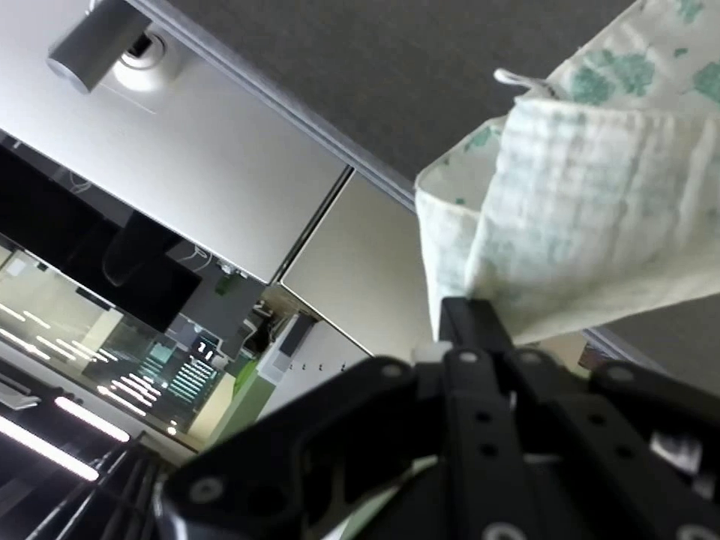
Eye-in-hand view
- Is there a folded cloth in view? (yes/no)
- Yes
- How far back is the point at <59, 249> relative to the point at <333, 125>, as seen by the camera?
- 253.2 cm
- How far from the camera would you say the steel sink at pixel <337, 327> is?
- Steel sink not visible
